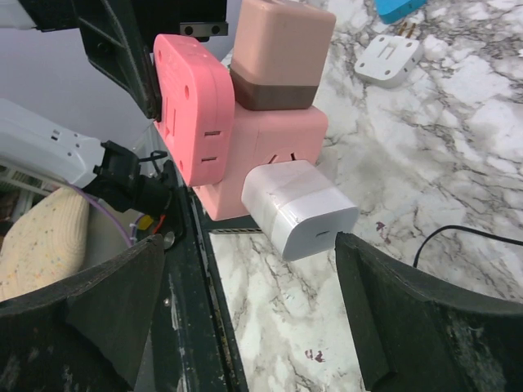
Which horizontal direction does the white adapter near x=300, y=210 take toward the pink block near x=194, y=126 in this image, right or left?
left
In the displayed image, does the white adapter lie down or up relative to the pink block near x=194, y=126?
down
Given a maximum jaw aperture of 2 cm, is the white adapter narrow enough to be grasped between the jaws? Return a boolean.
false
